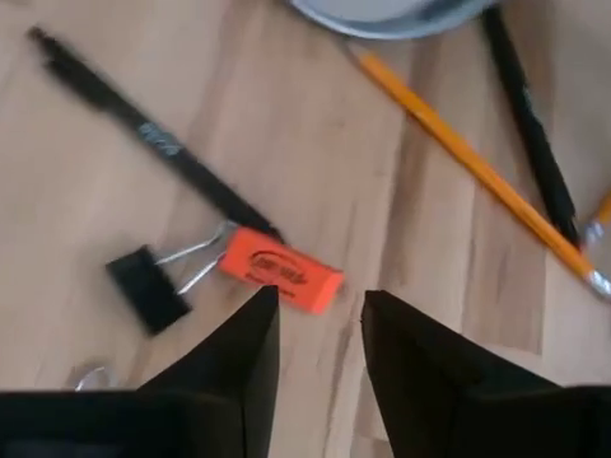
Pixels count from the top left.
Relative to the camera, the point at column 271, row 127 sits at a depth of 19.0 centimeters.
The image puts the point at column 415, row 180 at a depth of 20.2 centimeters.
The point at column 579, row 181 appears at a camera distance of 22.5 centimeters.
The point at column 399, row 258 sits 19.1 centimeters from the camera.
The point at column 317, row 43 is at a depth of 20.6 centimeters.
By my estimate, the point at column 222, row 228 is 17.4 centimeters from the camera.
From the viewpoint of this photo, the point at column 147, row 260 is 16.1 centimeters away.
